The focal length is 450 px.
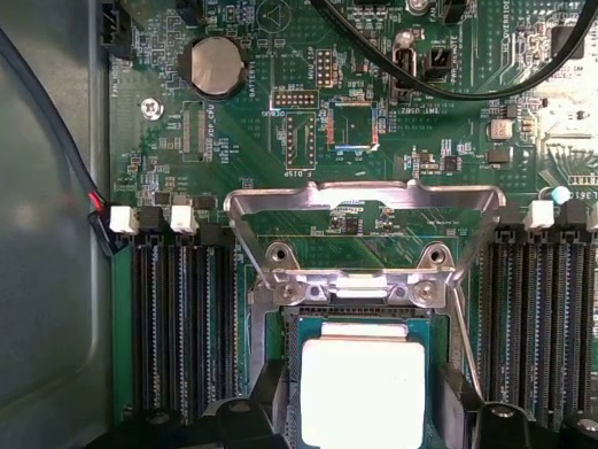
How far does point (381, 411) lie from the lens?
0.127 metres

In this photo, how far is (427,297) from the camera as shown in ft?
0.500

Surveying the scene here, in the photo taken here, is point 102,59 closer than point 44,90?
No

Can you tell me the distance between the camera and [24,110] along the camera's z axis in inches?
5.16

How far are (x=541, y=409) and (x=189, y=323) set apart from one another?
13.0 centimetres

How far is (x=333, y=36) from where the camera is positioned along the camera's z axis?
163mm

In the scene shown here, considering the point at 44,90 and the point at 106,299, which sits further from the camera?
the point at 106,299

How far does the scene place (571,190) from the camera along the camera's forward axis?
0.504 ft

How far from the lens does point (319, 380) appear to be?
0.431ft

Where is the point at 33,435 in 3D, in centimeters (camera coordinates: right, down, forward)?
(-7.8, 6.2, 13.2)

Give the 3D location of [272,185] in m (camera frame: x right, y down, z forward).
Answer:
(-0.009, -0.014, 0.165)

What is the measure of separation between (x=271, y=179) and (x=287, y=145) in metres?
0.014

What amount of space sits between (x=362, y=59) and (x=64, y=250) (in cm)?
11.9

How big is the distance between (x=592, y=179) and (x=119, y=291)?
6.87 inches

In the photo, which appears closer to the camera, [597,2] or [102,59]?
[597,2]

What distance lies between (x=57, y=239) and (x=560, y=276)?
0.549ft

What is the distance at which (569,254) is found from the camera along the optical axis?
15.2 cm

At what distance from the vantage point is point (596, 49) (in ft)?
0.502

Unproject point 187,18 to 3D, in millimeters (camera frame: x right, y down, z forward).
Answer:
(-39, -72, 164)

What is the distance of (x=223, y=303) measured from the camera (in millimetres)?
164

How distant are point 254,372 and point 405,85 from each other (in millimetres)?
113
